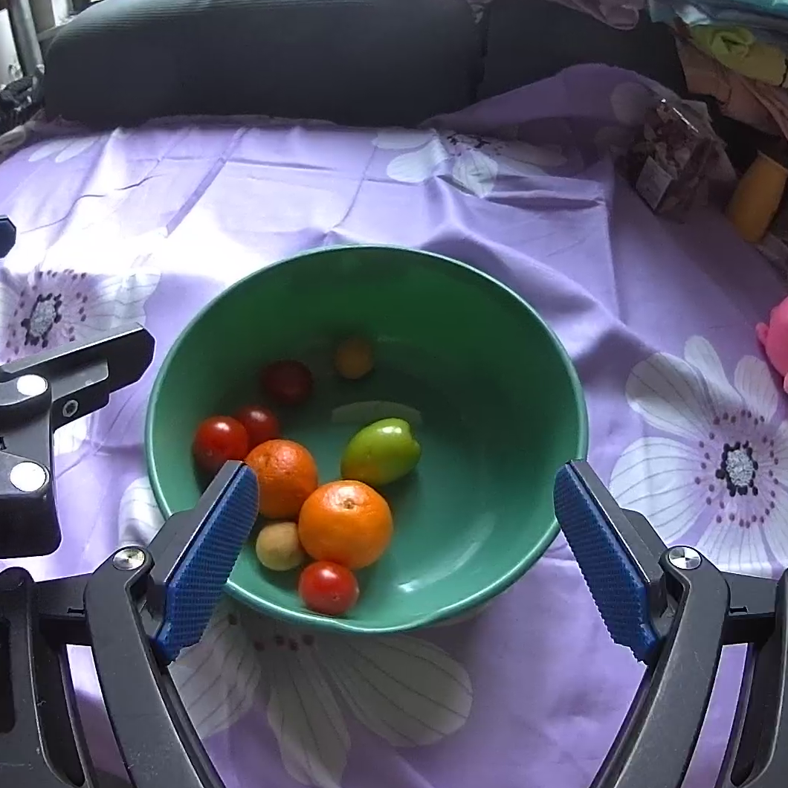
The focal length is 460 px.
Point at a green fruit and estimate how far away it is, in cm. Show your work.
Pixel: (380, 451)
Endpoints: (362, 427), (394, 482)
Apparent size = √((394 − 362)² + (482 − 427)²) = 64 px
True size ≈ 3.3 cm
Depth = focal length × true size / apparent size = 460 × 3.3 / 64 = 23.7 cm
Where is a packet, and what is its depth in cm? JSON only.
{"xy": [672, 160], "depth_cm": 42.1}
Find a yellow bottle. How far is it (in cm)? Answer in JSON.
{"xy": [757, 197], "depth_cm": 45.4}
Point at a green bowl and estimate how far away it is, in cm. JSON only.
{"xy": [516, 353], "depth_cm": 24.5}
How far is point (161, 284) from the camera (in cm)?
30.1
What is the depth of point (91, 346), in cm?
9.7
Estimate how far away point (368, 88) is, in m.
0.53
